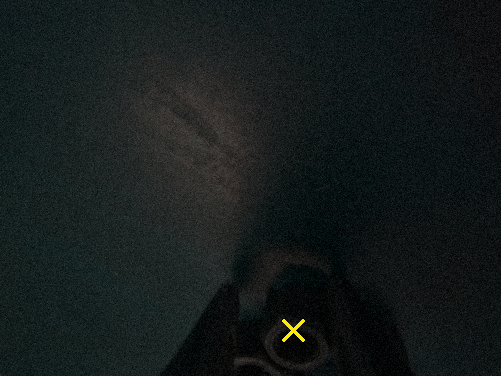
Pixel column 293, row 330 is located 1.1 cm from the end effector's fingertips.
